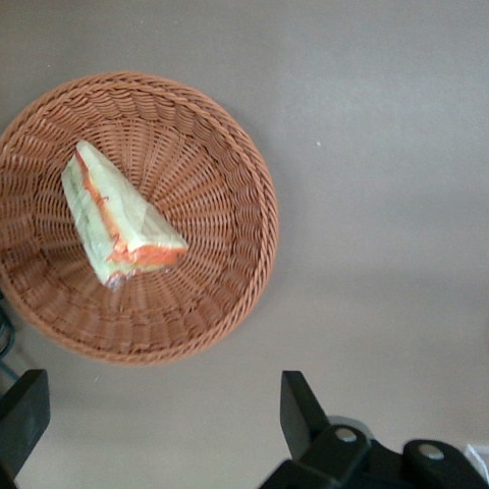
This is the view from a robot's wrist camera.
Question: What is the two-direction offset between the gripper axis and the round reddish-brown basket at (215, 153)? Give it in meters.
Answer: Right: 0.032 m / up: 0.108 m

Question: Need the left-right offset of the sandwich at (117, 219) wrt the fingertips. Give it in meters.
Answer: Left: 0.053 m

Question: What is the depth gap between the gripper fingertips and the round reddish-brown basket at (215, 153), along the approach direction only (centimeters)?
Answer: 25.3 cm

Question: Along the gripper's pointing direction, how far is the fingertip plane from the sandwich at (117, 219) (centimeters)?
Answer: 17.6 cm

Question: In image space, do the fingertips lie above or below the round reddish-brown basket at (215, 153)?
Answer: Below

